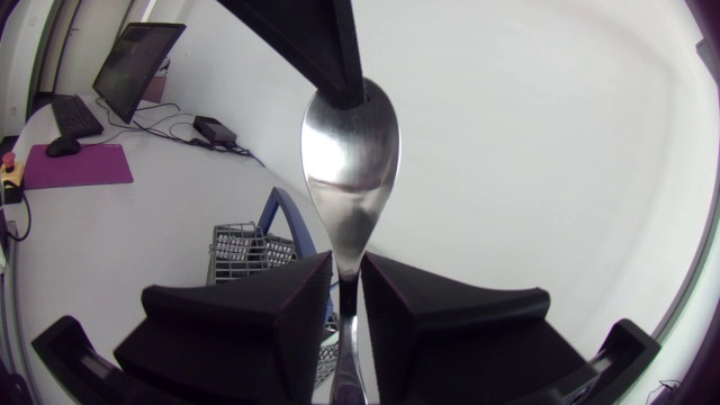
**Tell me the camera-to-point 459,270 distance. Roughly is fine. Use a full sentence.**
The distance from the camera to point 459,270 is 68 centimetres.

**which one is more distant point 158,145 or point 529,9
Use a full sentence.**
Between point 158,145 and point 529,9, the more distant from the lens is point 158,145.

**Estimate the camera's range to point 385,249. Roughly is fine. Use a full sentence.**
The camera is separated from point 385,249 by 78 centimetres.

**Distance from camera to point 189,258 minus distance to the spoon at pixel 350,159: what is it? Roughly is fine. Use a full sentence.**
Compared with the spoon at pixel 350,159, point 189,258 is farther from the lens by 30 centimetres.

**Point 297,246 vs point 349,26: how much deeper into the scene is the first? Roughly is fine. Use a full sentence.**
Compared with point 349,26, point 297,246 is farther from the lens by 15 centimetres.

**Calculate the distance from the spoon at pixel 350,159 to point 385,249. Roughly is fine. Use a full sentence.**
Going straight from the spoon at pixel 350,159 to point 385,249 covers 72 centimetres.

